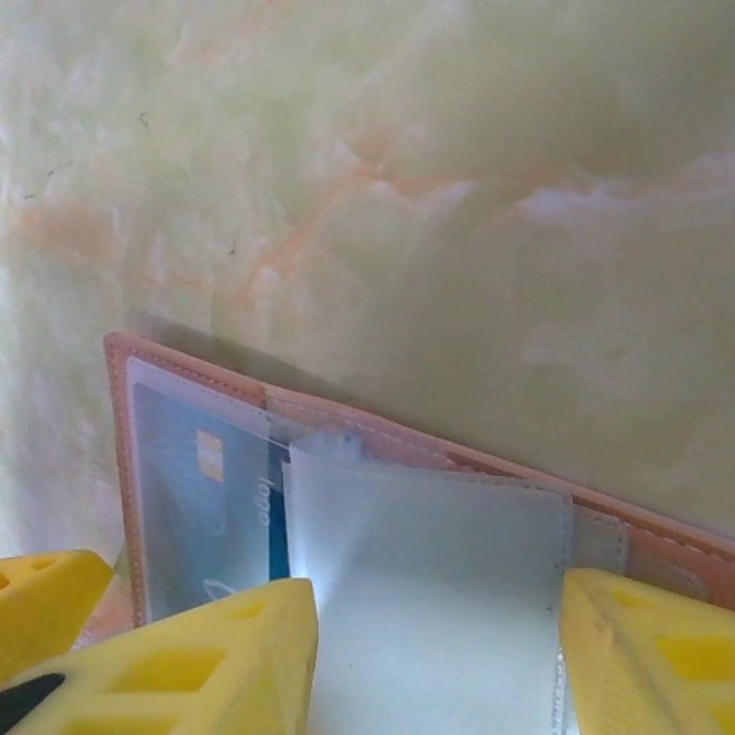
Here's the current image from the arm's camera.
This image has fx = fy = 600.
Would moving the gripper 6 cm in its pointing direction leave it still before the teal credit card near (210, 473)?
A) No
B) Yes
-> A)
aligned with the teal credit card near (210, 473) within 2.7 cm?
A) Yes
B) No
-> B)
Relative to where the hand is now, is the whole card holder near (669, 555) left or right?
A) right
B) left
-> A)
